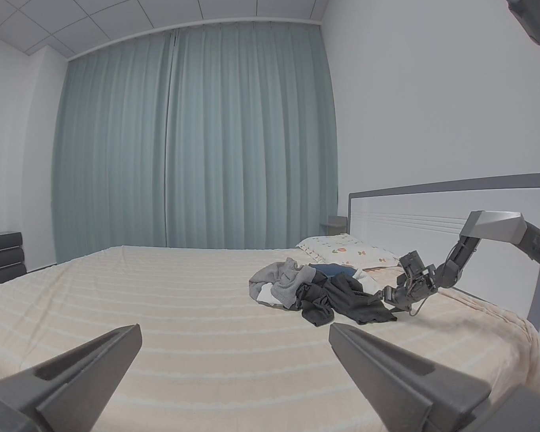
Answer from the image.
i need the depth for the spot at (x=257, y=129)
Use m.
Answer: about 1.917 m
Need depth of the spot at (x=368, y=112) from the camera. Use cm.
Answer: about 140.0 cm
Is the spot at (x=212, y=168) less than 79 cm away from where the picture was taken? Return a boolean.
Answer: false
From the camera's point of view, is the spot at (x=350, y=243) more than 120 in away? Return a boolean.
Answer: false
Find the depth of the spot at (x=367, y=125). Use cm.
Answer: about 142.7 cm
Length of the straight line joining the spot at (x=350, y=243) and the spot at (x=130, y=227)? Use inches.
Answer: about 80.1 in
